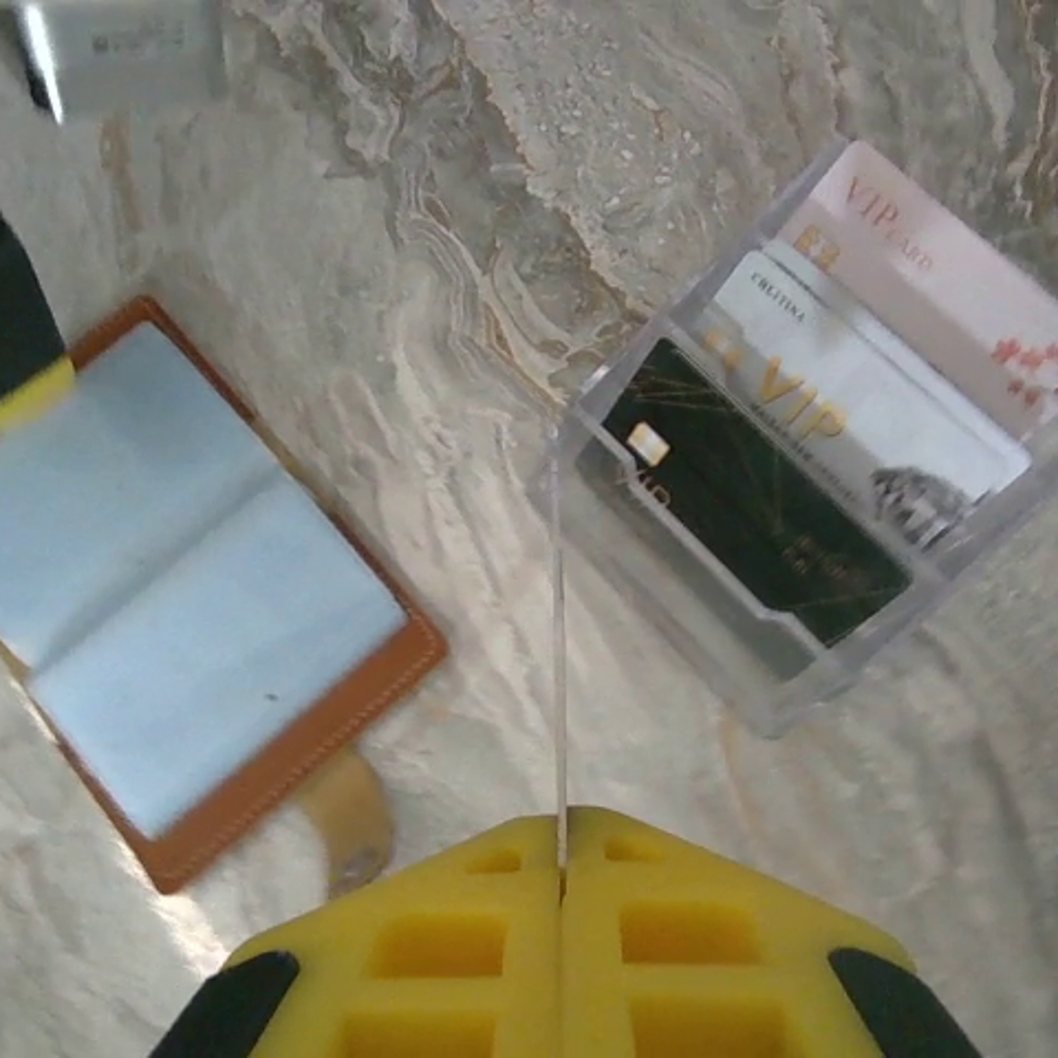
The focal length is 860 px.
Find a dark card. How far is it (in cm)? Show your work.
Pixel: (776, 530)
Endpoints: (629, 386), (865, 617)
Span in pixels = √((865 - 629)² + (617 - 386)²) = 330 px
Actual span ≈ 8.8 cm
Depth = focal length × actual span / span in pixels = 860 × 8.8 / 330 = 22.9 cm
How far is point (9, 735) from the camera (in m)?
0.255
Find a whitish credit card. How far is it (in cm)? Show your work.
Pixel: (854, 402)
Endpoints: (723, 285), (972, 505)
Span in pixels = √((972 - 723)² + (505 - 285)²) = 332 px
Actual span ≈ 8.6 cm
Depth = focal length × actual span / span in pixels = 860 × 8.6 / 332 = 22.3 cm
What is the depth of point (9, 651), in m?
0.261
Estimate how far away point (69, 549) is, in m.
0.260
